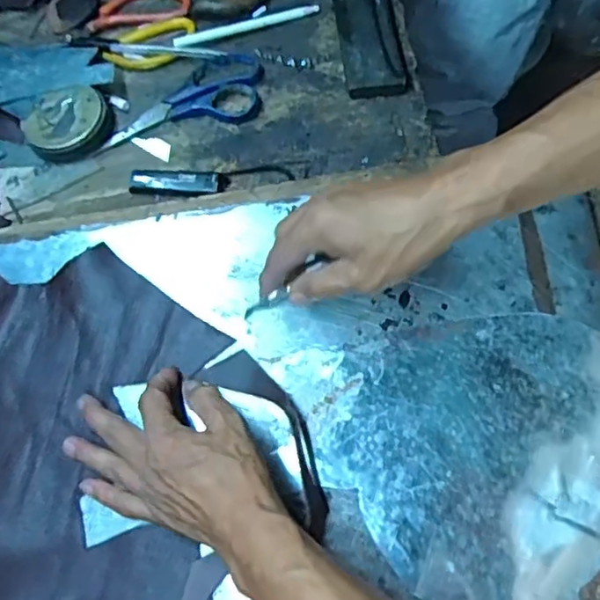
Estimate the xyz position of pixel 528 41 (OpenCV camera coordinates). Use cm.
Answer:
(42.7, -48.3, 119.0)

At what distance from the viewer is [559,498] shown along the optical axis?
0.418 m

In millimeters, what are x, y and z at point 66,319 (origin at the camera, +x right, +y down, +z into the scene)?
(-182, 15, 497)

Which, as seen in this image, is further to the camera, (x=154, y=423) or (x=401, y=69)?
(x=401, y=69)

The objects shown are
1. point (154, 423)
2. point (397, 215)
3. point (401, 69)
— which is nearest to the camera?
point (397, 215)

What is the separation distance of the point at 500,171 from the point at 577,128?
4.5 centimetres

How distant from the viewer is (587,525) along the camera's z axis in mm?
412

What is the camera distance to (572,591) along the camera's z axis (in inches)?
15.84

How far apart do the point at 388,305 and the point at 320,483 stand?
0.138 metres

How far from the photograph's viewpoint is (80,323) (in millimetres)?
494

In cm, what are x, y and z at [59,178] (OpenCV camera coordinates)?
(-21.8, -11.1, 57.7)

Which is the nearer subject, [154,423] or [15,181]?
[154,423]

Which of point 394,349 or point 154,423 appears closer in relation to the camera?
point 154,423

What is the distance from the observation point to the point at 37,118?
573 mm

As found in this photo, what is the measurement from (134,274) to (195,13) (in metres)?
0.283

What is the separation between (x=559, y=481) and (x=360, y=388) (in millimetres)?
145

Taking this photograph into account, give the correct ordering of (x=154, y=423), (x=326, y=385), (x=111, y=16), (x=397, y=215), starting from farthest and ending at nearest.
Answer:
(x=111, y=16) → (x=326, y=385) → (x=154, y=423) → (x=397, y=215)

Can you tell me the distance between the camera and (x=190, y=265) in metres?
0.510

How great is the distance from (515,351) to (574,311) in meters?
0.051

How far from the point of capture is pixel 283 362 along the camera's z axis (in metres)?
0.471

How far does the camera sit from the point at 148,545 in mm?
433

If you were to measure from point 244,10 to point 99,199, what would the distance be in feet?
0.751

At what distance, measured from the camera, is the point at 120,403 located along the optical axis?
0.470m
